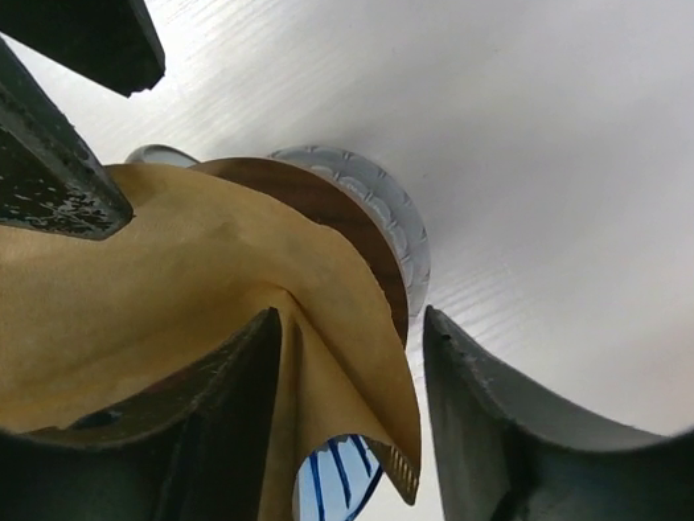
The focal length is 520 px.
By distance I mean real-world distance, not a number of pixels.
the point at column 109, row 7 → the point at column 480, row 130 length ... 7 inches
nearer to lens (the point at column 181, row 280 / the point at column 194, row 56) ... the point at column 181, row 280
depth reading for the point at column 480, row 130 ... 10 inches
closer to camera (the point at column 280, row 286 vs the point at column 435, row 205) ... the point at column 280, row 286
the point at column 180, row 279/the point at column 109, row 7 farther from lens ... the point at column 180, row 279
